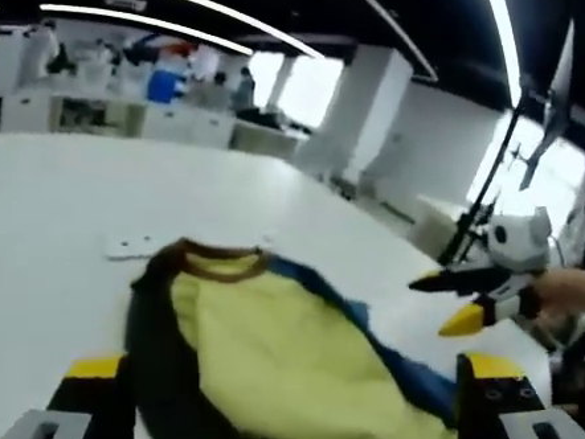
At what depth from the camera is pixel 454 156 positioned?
12.718 ft

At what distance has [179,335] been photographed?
0.694 feet

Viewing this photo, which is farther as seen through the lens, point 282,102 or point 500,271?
point 282,102

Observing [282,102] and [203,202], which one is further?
[282,102]

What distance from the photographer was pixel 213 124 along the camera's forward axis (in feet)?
7.254

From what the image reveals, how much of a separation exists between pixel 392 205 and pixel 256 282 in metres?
4.595

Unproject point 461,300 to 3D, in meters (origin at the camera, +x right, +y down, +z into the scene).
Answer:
(0.375, 0.174, 0.525)

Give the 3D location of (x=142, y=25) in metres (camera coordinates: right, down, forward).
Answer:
(-3.216, -4.276, 4.377)

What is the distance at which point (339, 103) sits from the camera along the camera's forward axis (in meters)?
4.313

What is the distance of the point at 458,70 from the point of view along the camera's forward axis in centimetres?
334.7

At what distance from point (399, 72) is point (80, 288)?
15.707ft

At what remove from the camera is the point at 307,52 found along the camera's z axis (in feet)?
16.517

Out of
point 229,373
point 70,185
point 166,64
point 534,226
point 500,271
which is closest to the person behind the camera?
point 229,373

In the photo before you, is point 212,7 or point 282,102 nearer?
point 212,7

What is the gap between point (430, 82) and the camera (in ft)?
13.366

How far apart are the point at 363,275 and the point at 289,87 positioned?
580.4cm

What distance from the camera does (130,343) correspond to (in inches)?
7.35

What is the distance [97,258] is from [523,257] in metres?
0.476

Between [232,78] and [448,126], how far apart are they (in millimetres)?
3725

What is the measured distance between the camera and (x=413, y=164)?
170.39 inches

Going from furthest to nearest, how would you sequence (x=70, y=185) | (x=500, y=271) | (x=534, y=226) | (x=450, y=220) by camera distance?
(x=450, y=220)
(x=70, y=185)
(x=500, y=271)
(x=534, y=226)

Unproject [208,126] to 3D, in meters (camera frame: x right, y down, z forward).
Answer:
(-0.693, -0.782, 2.183)

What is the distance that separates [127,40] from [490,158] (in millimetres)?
7209
